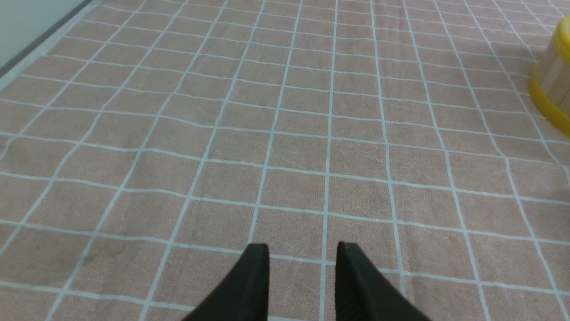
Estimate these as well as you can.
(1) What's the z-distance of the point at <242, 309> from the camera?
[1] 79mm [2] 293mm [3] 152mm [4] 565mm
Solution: 1
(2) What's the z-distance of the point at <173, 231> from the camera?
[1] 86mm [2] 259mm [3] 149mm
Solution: 2
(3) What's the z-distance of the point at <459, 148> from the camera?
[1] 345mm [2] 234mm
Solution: 1
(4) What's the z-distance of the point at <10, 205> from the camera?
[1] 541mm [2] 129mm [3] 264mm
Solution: 3
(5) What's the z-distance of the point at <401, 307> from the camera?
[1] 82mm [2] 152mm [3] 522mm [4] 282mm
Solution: 1
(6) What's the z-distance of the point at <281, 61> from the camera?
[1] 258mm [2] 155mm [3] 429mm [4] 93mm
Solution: 3
